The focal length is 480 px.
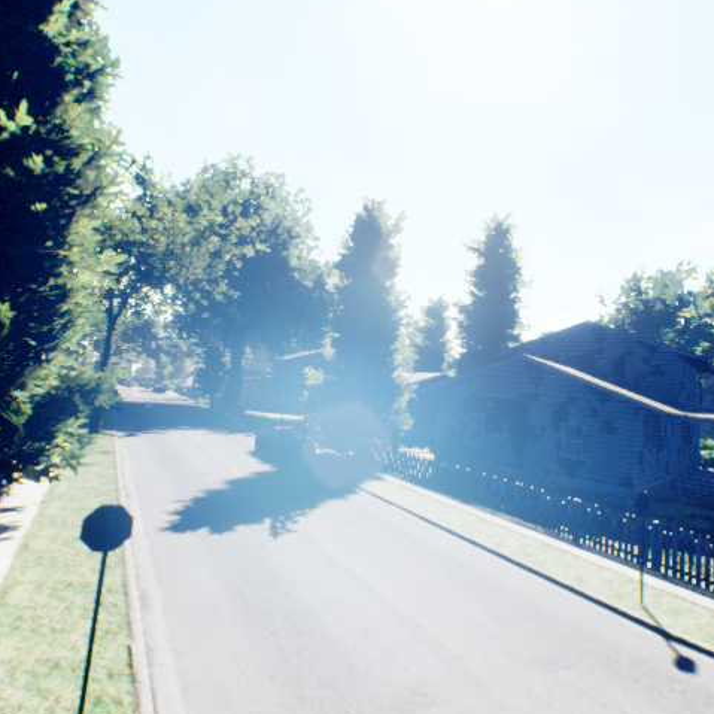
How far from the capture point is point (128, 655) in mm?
6877

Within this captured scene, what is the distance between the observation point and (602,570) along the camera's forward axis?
1203 cm

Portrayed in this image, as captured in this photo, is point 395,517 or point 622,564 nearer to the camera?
point 622,564

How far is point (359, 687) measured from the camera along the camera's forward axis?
6.66 meters

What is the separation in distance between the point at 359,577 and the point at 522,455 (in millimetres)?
15196

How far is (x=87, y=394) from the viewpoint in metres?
14.0

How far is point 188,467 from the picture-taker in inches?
850

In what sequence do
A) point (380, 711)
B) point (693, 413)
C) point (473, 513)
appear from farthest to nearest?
point (693, 413) → point (473, 513) → point (380, 711)

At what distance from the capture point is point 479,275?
5215 cm

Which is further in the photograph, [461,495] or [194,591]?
[461,495]

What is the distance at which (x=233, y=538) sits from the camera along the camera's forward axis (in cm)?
1245

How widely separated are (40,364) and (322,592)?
8512 millimetres

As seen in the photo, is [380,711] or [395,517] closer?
[380,711]

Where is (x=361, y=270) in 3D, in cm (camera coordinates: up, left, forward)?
(523, -35, 2859)

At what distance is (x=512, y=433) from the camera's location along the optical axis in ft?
78.3

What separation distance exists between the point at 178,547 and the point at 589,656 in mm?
8817

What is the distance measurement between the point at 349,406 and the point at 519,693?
21297mm

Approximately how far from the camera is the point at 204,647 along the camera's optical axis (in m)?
7.41

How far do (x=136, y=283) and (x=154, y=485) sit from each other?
15814 mm

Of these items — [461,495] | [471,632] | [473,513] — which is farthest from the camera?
[461,495]

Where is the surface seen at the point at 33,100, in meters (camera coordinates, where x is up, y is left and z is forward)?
(6.86, 8.59, 12.96)

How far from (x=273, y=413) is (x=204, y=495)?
164 ft

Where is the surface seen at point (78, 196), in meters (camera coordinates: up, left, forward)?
(4.66, 7.99, 14.04)
